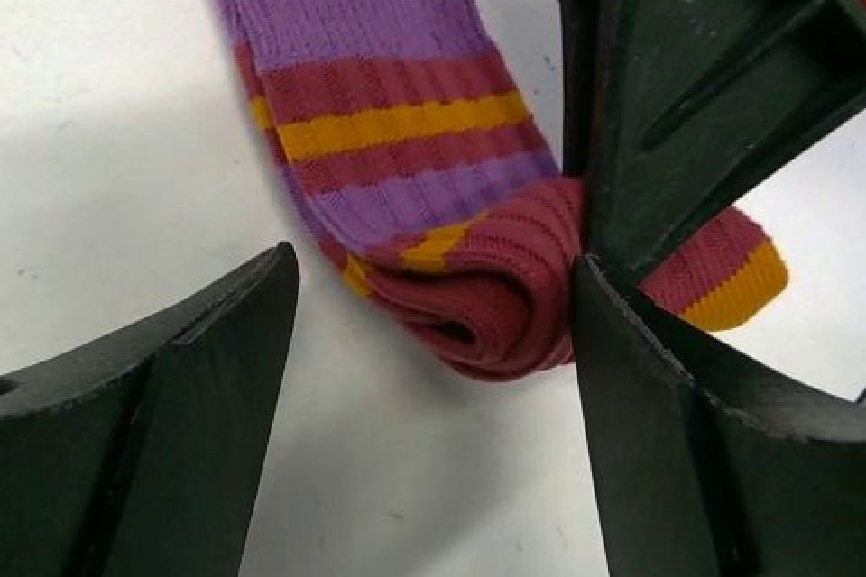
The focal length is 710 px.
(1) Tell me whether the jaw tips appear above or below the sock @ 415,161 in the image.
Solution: Below
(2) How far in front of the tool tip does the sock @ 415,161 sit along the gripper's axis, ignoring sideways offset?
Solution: About 1.7 inches
